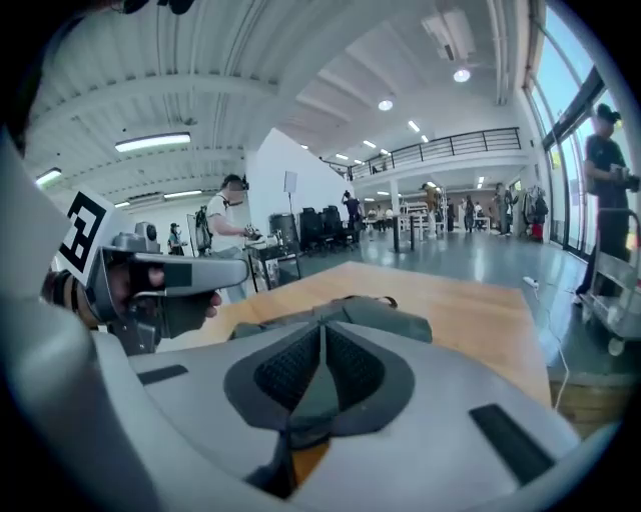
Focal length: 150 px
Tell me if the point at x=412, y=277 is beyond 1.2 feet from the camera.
yes
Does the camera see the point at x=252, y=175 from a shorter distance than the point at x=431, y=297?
no
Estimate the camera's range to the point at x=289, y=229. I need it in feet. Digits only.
11.1
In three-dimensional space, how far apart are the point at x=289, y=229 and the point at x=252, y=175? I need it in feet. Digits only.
4.7
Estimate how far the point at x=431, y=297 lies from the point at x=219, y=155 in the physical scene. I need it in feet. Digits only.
13.4
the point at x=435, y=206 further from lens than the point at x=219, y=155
yes
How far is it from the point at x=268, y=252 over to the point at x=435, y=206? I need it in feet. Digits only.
15.5
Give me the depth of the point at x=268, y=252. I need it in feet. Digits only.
5.5
